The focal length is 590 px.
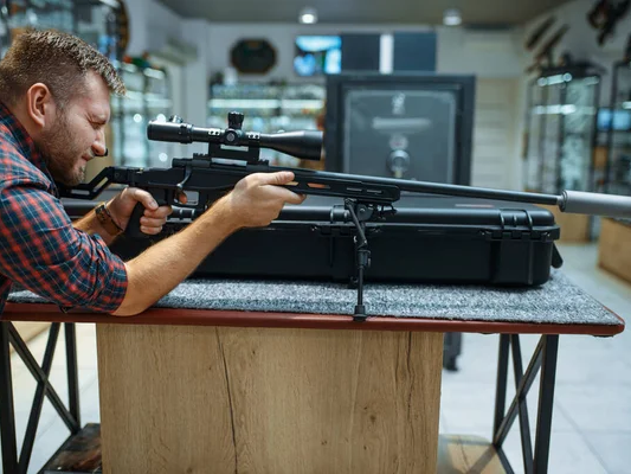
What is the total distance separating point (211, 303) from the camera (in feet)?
4.74

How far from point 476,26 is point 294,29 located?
9.56ft

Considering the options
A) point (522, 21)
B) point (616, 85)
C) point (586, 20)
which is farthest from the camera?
point (522, 21)

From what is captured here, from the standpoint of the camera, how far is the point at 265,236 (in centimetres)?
159

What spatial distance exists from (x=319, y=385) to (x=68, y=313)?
650 millimetres

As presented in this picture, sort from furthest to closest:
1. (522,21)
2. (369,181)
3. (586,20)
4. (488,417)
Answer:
(522,21) > (586,20) > (488,417) > (369,181)

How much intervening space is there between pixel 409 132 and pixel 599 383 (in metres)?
1.63

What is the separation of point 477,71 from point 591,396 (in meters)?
7.82

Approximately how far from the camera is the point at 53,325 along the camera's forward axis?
2.13 m

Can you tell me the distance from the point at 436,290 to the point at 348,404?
380 millimetres

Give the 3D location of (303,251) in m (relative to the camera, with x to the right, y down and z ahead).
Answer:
(-0.03, 0.04, 1.61)

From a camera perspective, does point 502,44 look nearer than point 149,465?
No

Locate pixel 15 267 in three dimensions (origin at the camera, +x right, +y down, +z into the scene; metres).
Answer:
(-0.57, 0.06, 1.12)

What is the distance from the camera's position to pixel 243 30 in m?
9.65

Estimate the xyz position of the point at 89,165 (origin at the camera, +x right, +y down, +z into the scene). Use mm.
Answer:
(-1811, -574, 4720)

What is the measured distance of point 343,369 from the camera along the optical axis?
1540mm

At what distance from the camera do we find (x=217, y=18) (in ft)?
30.3

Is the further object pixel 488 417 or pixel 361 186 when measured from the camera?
pixel 488 417

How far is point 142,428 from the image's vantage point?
5.24 feet

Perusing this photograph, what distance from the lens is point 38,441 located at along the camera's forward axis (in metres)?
2.39

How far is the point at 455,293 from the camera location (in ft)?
5.11

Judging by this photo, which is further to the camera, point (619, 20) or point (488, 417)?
point (619, 20)

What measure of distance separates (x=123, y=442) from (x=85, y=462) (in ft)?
1.83
